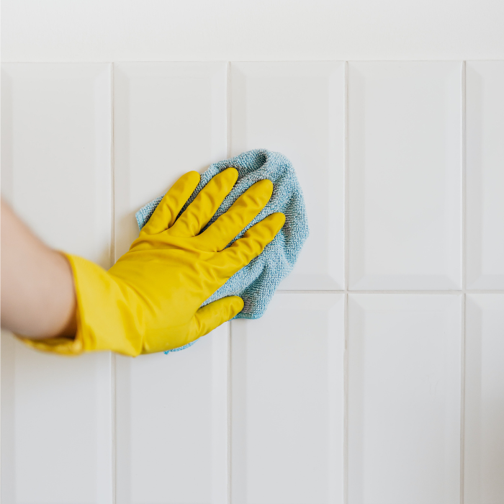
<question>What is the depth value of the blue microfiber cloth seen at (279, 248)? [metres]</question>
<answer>0.460 m</answer>
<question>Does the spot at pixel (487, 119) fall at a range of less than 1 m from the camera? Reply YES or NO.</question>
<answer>YES</answer>
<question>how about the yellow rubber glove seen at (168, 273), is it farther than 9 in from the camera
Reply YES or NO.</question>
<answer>YES</answer>
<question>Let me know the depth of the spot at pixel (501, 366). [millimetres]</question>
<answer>479 mm</answer>
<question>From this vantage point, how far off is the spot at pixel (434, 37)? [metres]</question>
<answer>0.474 m</answer>
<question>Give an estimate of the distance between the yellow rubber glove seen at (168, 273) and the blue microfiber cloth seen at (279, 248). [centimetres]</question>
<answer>10.3 cm</answer>
